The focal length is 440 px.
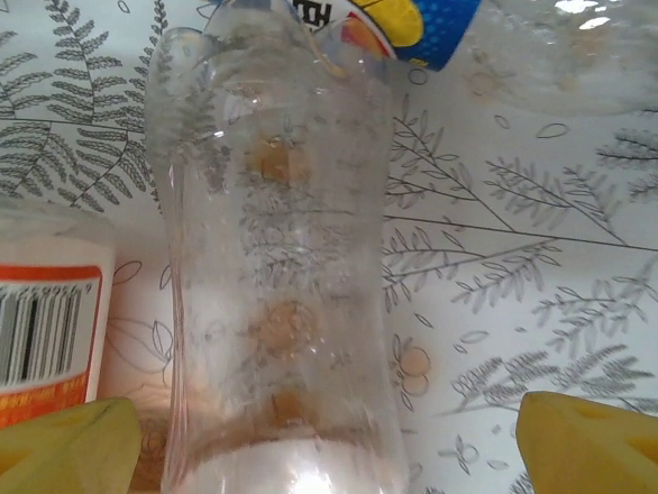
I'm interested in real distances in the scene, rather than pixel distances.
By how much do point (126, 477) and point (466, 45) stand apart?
160 mm

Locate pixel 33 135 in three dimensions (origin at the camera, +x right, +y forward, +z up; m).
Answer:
(-0.098, 0.142, 0.037)

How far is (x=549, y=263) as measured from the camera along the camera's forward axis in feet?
0.497

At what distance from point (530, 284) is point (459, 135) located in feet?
0.186

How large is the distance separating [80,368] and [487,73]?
6.02 inches

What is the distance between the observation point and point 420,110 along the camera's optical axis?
0.150 meters

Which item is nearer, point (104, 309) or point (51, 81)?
point (104, 309)

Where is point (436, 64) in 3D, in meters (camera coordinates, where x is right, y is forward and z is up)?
(0.030, 0.122, 0.051)

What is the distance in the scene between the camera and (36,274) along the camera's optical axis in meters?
0.090

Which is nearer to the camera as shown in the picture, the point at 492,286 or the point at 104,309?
the point at 104,309

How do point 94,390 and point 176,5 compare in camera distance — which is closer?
point 94,390

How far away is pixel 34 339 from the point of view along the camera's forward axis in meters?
0.091

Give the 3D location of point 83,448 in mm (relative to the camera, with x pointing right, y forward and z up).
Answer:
(-42, 73, -34)

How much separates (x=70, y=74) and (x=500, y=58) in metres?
0.146

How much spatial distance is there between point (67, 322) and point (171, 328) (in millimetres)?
48

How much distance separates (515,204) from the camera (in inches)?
5.95

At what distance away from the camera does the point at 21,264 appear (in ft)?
0.291

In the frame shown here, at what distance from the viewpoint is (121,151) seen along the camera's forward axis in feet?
0.472

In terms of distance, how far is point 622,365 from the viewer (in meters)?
0.152

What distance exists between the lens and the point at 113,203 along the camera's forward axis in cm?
14.3

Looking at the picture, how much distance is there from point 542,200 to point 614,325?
0.165 feet
